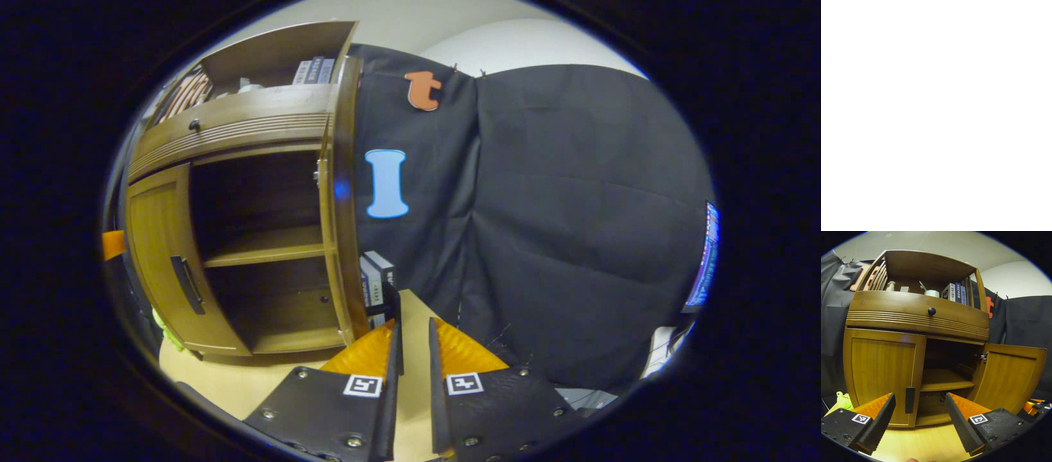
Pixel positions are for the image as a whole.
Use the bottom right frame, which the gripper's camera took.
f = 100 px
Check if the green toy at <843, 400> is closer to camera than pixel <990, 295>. Yes
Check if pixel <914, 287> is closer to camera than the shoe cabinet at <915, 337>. No
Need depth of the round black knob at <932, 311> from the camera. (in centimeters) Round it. 29 cm
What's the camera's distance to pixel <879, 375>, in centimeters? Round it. 27 cm
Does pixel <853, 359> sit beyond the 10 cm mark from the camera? Yes
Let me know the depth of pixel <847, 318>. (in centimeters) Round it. 21 cm
